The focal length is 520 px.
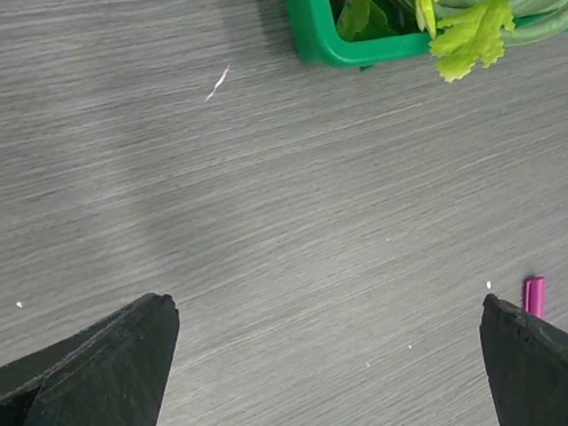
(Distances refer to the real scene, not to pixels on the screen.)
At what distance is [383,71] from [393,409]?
0.758 feet

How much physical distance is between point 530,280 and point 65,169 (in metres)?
0.329

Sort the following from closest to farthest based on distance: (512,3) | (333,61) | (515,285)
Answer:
(333,61), (512,3), (515,285)

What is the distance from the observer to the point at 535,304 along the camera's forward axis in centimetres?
38.3

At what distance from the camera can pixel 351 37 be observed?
11.90 inches

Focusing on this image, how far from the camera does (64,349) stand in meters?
0.103

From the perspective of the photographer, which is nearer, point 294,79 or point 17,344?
point 17,344

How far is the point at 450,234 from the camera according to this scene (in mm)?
367

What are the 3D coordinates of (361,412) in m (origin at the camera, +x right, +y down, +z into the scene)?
(0.052, 0.134, 0.342)

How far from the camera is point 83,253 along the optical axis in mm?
289

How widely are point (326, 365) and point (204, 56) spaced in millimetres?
203

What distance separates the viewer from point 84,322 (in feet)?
0.947

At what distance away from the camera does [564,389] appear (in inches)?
3.51

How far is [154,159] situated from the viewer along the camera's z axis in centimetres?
30.2

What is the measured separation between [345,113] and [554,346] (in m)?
0.261

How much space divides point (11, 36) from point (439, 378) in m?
0.334

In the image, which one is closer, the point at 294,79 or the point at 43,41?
the point at 43,41

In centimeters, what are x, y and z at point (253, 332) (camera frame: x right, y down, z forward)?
(-1.8, 7.3, 31.9)

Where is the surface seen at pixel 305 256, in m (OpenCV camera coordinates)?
(0.014, 0.028, 0.330)

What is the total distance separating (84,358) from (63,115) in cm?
21.9

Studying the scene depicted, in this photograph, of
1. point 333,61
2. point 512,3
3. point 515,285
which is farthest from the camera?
point 515,285

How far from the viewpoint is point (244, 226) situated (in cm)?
31.8

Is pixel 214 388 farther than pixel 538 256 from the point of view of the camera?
No
